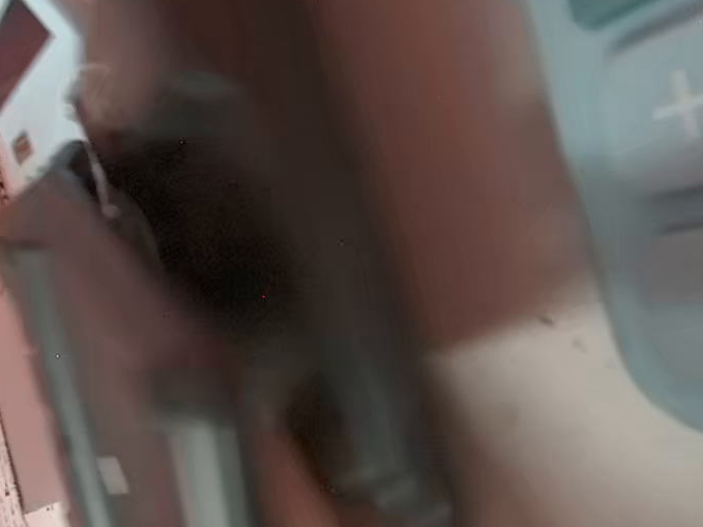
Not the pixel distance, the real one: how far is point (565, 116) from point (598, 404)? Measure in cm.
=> 5
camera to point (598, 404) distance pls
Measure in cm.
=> 14
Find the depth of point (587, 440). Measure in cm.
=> 14
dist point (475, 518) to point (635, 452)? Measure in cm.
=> 4
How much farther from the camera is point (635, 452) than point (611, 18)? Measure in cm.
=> 3
